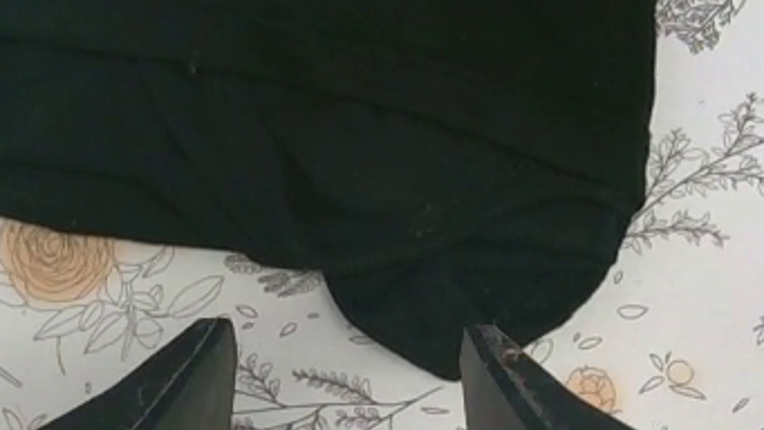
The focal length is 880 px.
### Can you confirm the jaws are lined up with the black pouch located at (305, 5) to within 20 mm?
No

### How far in front of the end effector tip, along its axis, is the black pouch located at (305, 5), in mm? No need to be exact.
141 mm

